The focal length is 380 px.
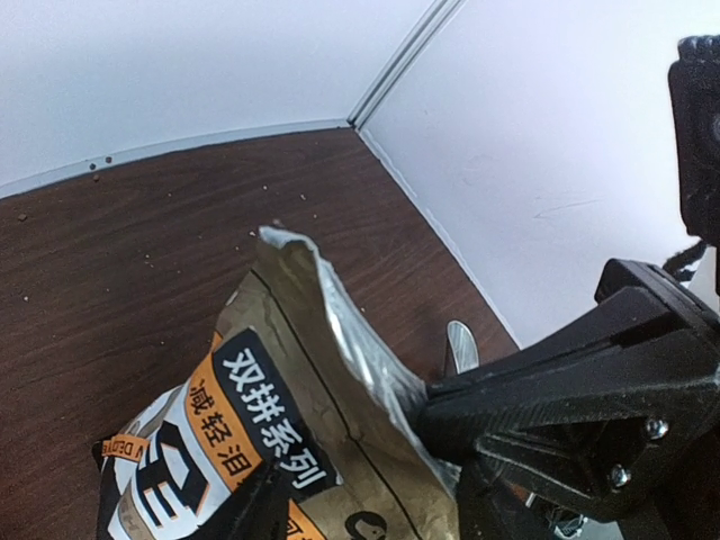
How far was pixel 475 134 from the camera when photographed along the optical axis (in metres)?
0.618

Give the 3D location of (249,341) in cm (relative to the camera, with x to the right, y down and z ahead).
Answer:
(-3.5, 1.7, 10.5)

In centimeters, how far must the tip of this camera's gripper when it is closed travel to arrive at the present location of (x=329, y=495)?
1.9

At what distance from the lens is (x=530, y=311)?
0.674m

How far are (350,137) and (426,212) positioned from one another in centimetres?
20.5

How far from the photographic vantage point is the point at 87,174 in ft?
1.187

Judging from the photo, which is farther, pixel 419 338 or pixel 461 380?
pixel 419 338

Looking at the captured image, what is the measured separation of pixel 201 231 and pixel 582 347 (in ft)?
1.399

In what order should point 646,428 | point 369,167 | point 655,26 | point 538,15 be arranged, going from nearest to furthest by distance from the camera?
1. point 646,428
2. point 655,26
3. point 538,15
4. point 369,167

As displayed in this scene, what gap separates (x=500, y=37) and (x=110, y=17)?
565 mm

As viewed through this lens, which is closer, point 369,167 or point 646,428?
point 646,428

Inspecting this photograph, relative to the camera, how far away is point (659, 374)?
0.068m

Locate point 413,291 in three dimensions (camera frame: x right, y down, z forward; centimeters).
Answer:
(6.6, 1.5, 56.5)

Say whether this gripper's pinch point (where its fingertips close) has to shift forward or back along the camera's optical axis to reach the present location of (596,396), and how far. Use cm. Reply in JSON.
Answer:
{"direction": "back", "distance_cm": 2.1}

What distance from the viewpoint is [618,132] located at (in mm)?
466

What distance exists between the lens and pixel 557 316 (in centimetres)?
64.4

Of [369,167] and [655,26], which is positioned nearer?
[655,26]

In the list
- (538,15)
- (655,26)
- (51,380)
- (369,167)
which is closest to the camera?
(51,380)

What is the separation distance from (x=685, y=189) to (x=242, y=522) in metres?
0.135

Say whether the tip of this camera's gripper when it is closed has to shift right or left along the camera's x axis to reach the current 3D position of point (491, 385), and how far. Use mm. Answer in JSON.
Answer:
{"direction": "right", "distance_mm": 29}

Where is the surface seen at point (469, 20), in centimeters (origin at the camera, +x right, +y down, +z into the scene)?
(17.3, -45.1, 53.4)

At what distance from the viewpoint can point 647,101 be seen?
16.43 inches

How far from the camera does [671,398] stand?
0.065m

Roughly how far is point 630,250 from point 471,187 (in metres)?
0.305

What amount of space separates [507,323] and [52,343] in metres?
0.727

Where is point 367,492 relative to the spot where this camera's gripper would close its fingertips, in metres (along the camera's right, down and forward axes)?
(-0.002, 0.008, 0.005)

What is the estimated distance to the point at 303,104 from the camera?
606 millimetres
